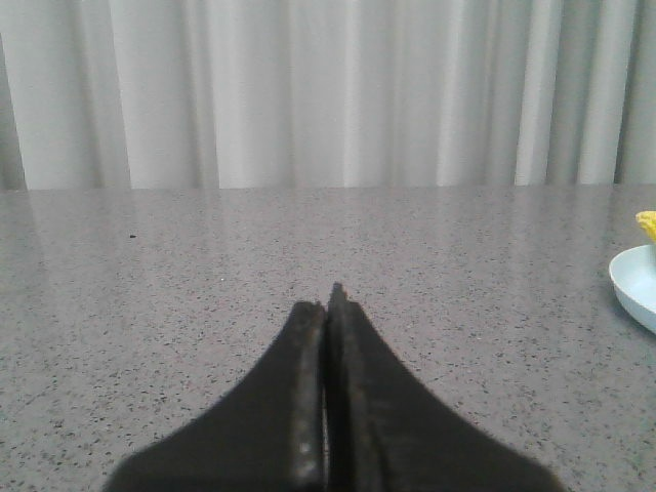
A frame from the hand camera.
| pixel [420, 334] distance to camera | 326 mm |
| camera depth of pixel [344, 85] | 679 mm |
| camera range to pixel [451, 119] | 683 mm |
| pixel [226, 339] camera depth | 326 mm |
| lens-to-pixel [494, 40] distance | 668 mm |
